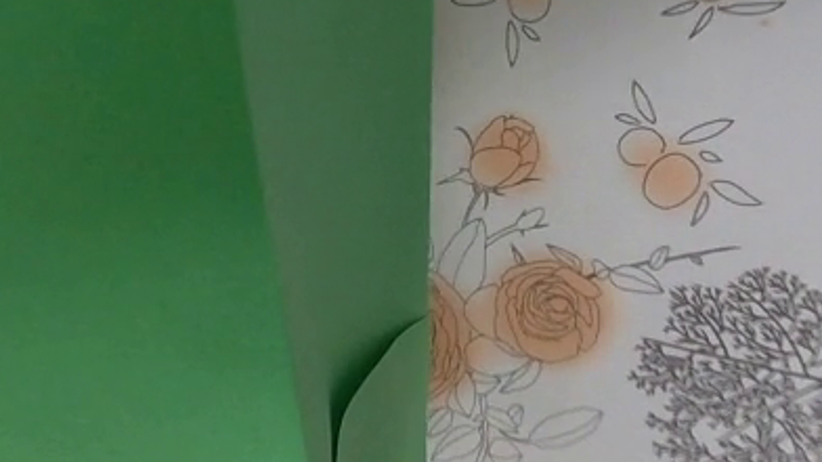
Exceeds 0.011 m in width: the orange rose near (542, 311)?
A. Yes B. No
A
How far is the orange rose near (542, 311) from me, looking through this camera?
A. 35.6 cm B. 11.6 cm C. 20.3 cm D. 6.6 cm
C
